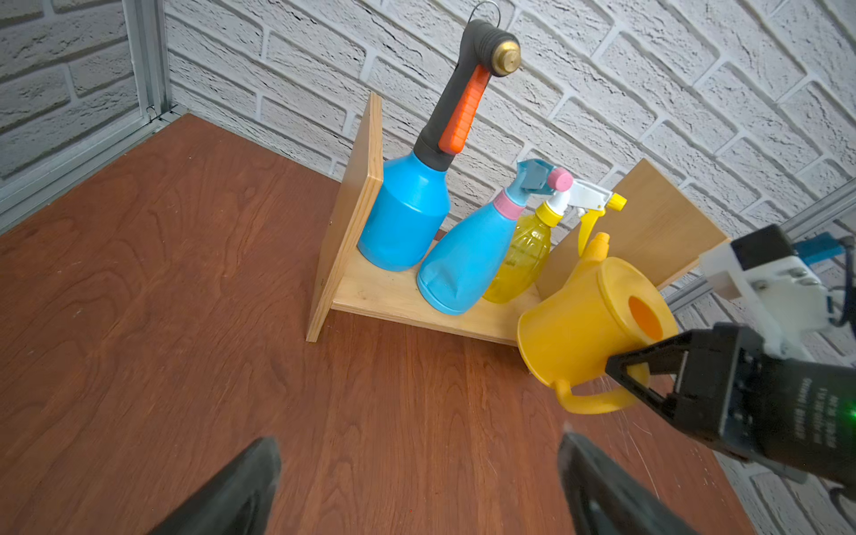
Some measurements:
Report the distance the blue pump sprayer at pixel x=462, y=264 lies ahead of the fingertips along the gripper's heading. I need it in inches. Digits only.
9
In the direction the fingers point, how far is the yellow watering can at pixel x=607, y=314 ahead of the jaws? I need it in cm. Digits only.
16
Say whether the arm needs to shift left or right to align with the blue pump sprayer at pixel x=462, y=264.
right
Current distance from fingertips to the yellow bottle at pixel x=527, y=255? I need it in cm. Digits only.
32
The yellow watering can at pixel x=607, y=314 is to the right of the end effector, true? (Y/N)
Y.
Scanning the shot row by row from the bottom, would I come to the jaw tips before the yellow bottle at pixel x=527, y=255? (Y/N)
Y.
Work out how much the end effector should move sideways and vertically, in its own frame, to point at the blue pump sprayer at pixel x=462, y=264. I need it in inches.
right: 2 / down: 2
